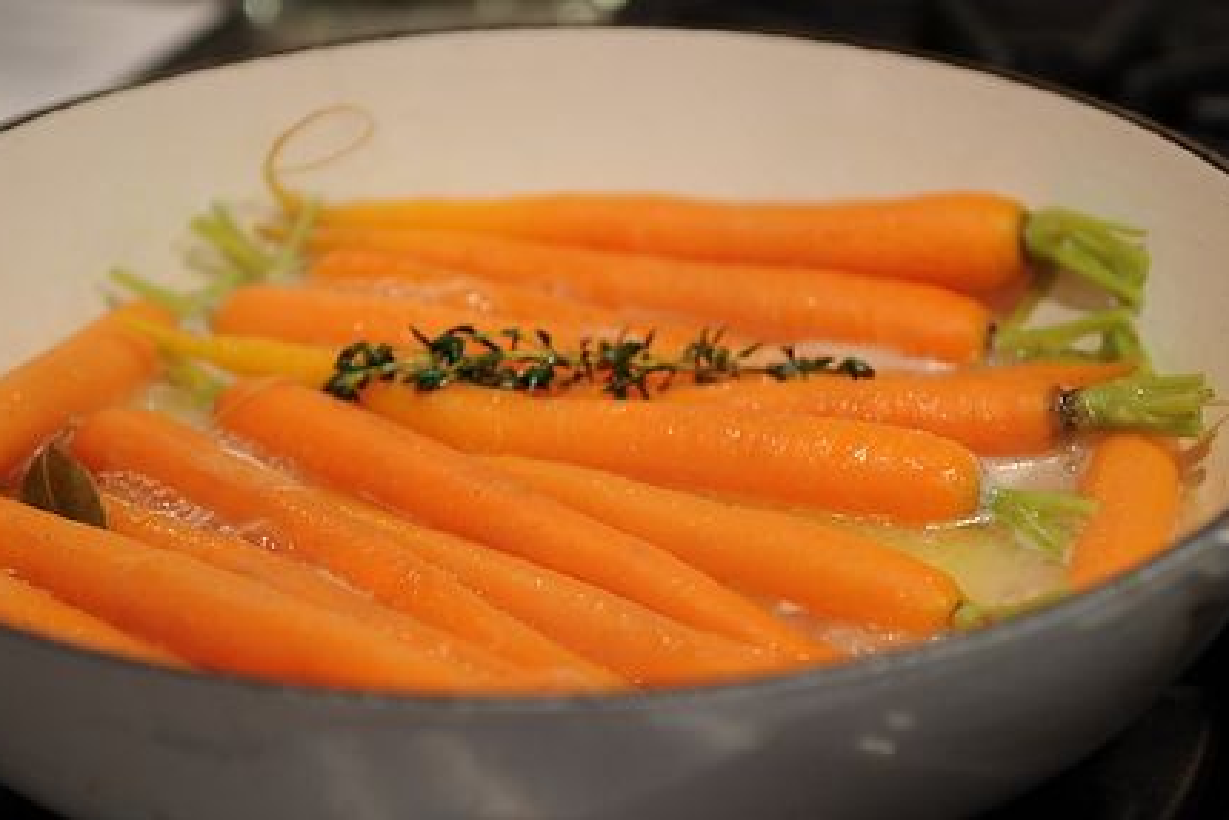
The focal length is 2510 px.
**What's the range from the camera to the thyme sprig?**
49.4 centimetres

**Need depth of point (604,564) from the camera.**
43.5 centimetres

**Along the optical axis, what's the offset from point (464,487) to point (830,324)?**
6.8 centimetres

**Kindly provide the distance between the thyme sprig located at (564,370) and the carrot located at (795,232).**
7.2 centimetres

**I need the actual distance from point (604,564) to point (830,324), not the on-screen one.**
10.9 centimetres

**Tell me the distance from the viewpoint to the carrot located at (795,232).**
53.6 centimetres

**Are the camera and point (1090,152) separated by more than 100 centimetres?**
no

